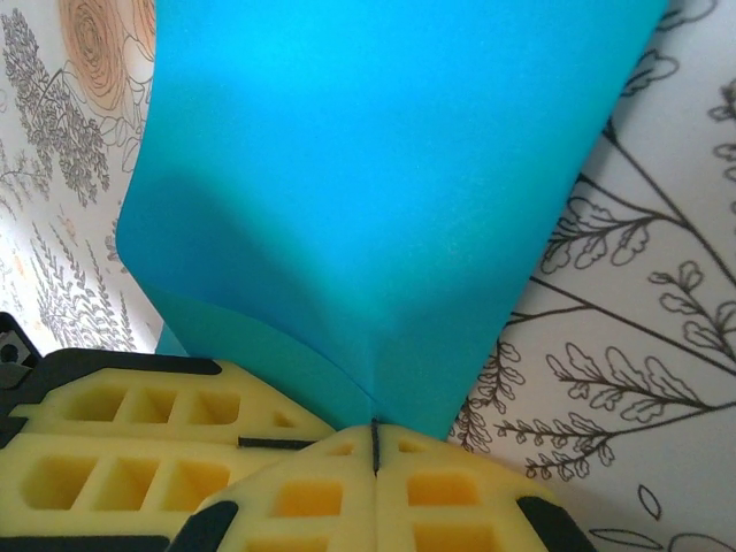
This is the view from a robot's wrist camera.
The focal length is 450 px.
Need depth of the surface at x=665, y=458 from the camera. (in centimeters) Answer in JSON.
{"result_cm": 5.7}
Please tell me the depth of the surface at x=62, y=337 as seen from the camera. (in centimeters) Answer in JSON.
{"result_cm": 25.5}
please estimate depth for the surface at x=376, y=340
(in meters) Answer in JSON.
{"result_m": 0.083}
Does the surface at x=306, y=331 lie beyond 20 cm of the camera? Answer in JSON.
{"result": false}
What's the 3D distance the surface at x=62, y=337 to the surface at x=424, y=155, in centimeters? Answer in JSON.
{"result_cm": 27.0}
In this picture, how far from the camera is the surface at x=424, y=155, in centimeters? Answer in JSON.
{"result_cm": 6.6}
